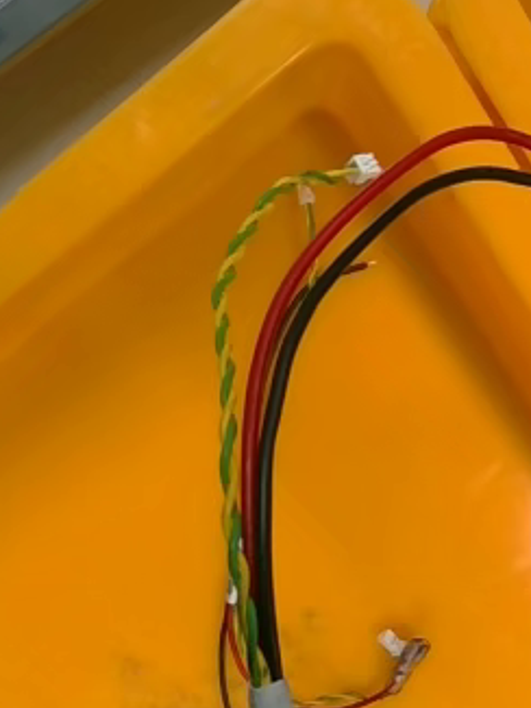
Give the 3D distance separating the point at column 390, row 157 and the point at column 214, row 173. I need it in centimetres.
Approx. 5.3 centimetres
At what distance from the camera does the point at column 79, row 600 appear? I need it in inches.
Approx. 10.9 inches
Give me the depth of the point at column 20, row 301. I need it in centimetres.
Approx. 20.6 centimetres
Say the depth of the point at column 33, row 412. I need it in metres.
Approx. 0.269 metres
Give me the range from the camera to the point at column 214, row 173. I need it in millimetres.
Approx. 254 millimetres
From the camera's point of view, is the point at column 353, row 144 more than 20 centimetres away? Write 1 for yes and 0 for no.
1
